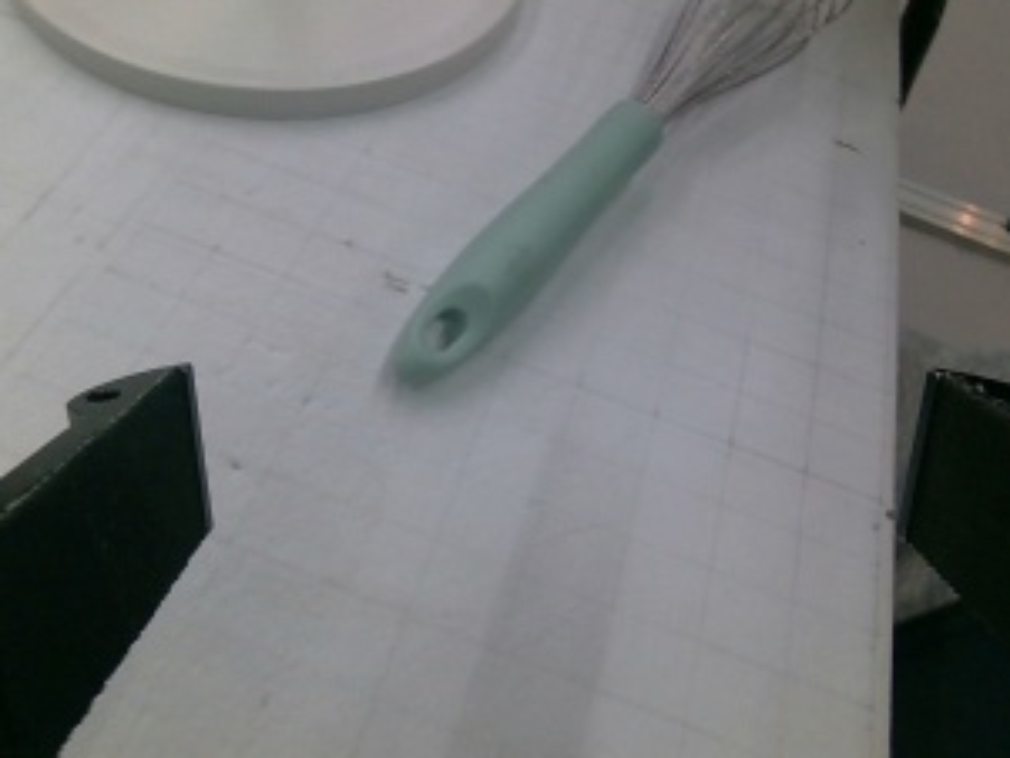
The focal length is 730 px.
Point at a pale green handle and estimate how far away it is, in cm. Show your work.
Pixel: (491, 280)
Endpoints: (499, 215), (551, 267)
Size in the image = sqrt((551 - 499)^2 + (267 - 215)^2) = 74 px
Physical size: about 2.2 cm
Depth = focal length * physical size / size in the image = 730 * 2.2 / 74 = 21.7 cm
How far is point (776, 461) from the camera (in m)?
0.21
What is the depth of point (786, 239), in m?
0.26
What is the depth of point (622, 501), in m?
0.20
